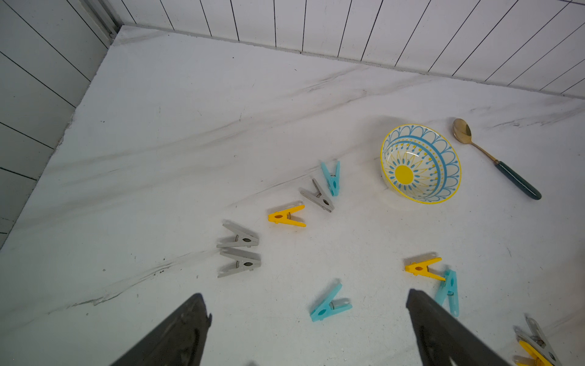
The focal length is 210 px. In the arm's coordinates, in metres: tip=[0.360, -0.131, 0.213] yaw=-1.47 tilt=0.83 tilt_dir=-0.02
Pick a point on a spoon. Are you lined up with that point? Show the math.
Spoon: pixel (462, 131)
Spot straight below the gripper: (283, 276)
Error right in the picture ~ 0.322 m
Error up in the picture ~ 0.229 m
Picture right, in the arm's axes = (cos(yaw), sin(yaw)) = (cos(-1.47), sin(-1.47)) = (0.101, -0.995)
Picture up, in the arm's axes = (-sin(yaw), cos(yaw)) = (0.995, 0.101)
Move = error right * picture right + error up * picture up = 0.322 * (0.101, -0.995) + 0.229 * (0.995, 0.101) = (0.260, -0.297) m
Target = tip + move = (0.360, -0.131) + (0.260, -0.297) = (0.620, -0.428) m
Distance to move = sqrt(0.260**2 + (-0.297)**2) = 0.395 m
Lined up (within 0.02 m)? 0.395 >= 0.02, so no
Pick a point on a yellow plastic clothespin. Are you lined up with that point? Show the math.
Yellow plastic clothespin: pixel (279, 217)
Spot straight below the gripper: (283, 276)
Error right in the picture ~ -0.007 m
Error up in the picture ~ 0.075 m
Picture right, in the arm's axes = (cos(yaw), sin(yaw)) = (cos(-1.47), sin(-1.47)) = (0.101, -0.995)
Picture up, in the arm's axes = (-sin(yaw), cos(yaw)) = (0.995, 0.101)
Move = error right * picture right + error up * picture up = -0.007 * (0.101, -0.995) + 0.075 * (0.995, 0.101) = (0.074, 0.015) m
Target = tip + move = (0.360, -0.131) + (0.074, 0.015) = (0.434, -0.116) m
Distance to move = sqrt(0.074**2 + 0.015**2) = 0.076 m
Lined up (within 0.02 m)? 0.076 >= 0.02, so no
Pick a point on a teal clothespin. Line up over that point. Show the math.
Teal clothespin: pixel (332, 178)
Spot straight below the gripper: (283, 276)
Error right in the picture ~ 0.074 m
Error up in the picture ~ 0.134 m
Picture right, in the arm's axes = (cos(yaw), sin(yaw)) = (cos(-1.47), sin(-1.47)) = (0.101, -0.995)
Picture up, in the arm's axes = (-sin(yaw), cos(yaw)) = (0.995, 0.101)
Move = error right * picture right + error up * picture up = 0.074 * (0.101, -0.995) + 0.134 * (0.995, 0.101) = (0.141, -0.060) m
Target = tip + move = (0.360, -0.131) + (0.141, -0.060) = (0.501, -0.191) m
Distance to move = sqrt(0.141**2 + (-0.060)**2) = 0.153 m
Already lined up (within 0.02 m)? 0.153 >= 0.02, so no
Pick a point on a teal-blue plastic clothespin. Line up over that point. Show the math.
Teal-blue plastic clothespin: pixel (324, 310)
Spot straight below the gripper: (283, 276)
Error right in the picture ~ 0.053 m
Error up in the picture ~ -0.039 m
Picture right, in the arm's axes = (cos(yaw), sin(yaw)) = (cos(-1.47), sin(-1.47)) = (0.101, -0.995)
Picture up, in the arm's axes = (-sin(yaw), cos(yaw)) = (0.995, 0.101)
Move = error right * picture right + error up * picture up = 0.053 * (0.101, -0.995) + (-0.039) * (0.995, 0.101) = (-0.033, -0.057) m
Target = tip + move = (0.360, -0.131) + (-0.033, -0.057) = (0.327, -0.188) m
Distance to move = sqrt((-0.033)**2 + (-0.057)**2) = 0.066 m
Already lined up (within 0.02 m)? 0.066 >= 0.02, so no
